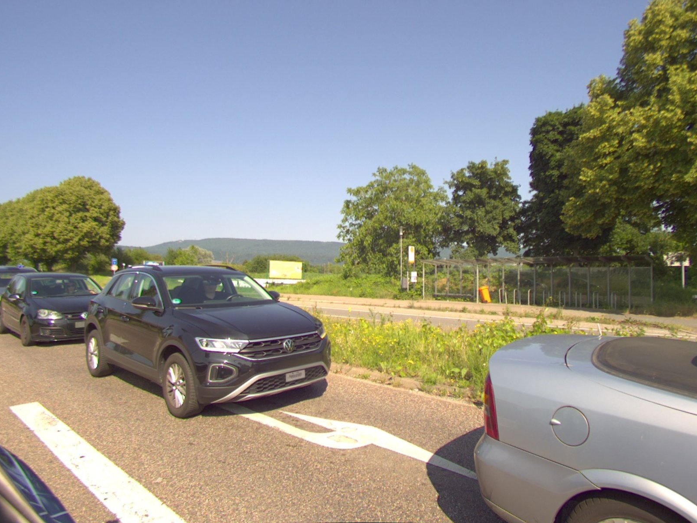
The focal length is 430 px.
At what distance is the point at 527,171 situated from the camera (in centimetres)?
3030

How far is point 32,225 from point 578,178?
2916 inches

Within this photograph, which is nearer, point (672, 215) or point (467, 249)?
point (672, 215)

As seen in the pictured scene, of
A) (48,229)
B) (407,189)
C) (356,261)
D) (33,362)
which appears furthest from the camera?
(48,229)

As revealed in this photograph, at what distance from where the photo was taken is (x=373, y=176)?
120ft

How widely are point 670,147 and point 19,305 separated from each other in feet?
67.5

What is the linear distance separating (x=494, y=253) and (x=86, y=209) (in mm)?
63836

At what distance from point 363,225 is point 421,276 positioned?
21.3ft

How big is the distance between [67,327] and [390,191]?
1143 inches

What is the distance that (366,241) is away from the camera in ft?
110

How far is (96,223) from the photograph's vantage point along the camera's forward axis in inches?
2895

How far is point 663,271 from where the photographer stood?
32.3 m

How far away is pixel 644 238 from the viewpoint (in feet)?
105

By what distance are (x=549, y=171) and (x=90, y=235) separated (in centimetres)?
6745

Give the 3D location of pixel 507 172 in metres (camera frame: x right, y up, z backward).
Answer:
(12.32, 6.64, -32.87)

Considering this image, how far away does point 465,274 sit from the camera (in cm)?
3217

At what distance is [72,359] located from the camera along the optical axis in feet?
25.0

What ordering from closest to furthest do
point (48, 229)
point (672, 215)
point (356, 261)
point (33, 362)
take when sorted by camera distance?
point (33, 362) < point (672, 215) < point (356, 261) < point (48, 229)

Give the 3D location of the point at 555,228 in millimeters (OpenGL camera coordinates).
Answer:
(13913, 2179, -28458)

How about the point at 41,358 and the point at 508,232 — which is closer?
the point at 41,358

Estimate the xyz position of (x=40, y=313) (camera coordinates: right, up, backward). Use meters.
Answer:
(-6.11, -1.00, -8.97)

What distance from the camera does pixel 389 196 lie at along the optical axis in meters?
32.9
